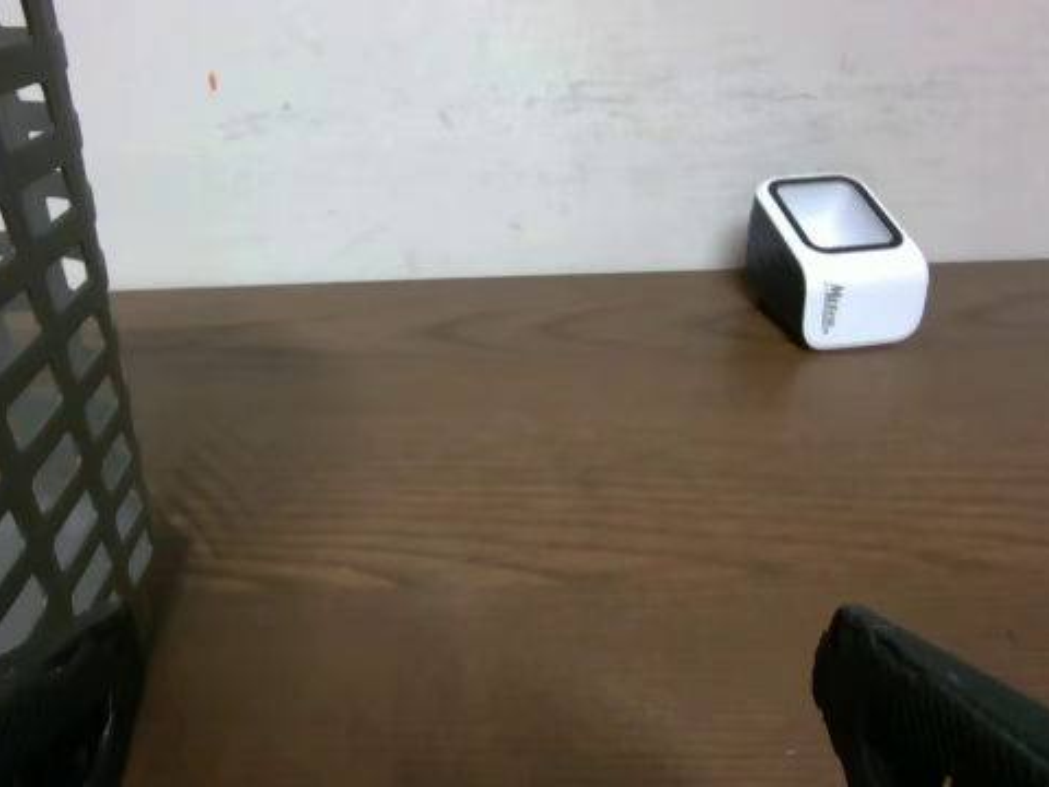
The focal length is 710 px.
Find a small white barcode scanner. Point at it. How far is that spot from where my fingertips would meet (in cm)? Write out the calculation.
Where the fingertips would meet: at (467, 645), depth: about 9.5 cm
Small white barcode scanner: at (833, 261), depth: about 45.3 cm
Forward = object depth - fingertip depth = 45.3 - 9.5 = 35.8 cm
Right of the fingertips: about 23.1 cm
Down from the fingertips: about -11.9 cm
Distance = sqrt(forward^2 + right^2 + down^2) = sqrt(35.8^2 + 23.1^2 + (-11.9)^2) = 44.2 cm
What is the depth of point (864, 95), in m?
0.532
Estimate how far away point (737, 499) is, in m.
0.355
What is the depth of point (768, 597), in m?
0.301
